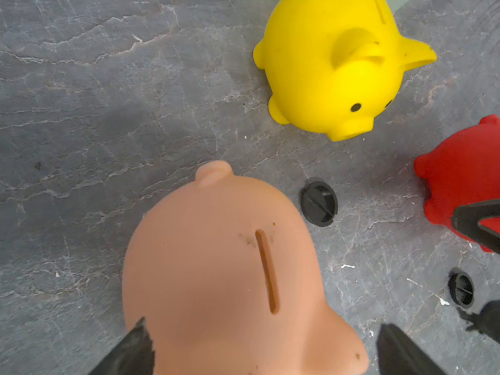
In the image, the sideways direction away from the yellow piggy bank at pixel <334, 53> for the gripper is left.
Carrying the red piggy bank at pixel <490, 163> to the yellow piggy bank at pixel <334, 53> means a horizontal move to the left in the frame.
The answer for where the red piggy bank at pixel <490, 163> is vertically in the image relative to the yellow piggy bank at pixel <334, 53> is down.
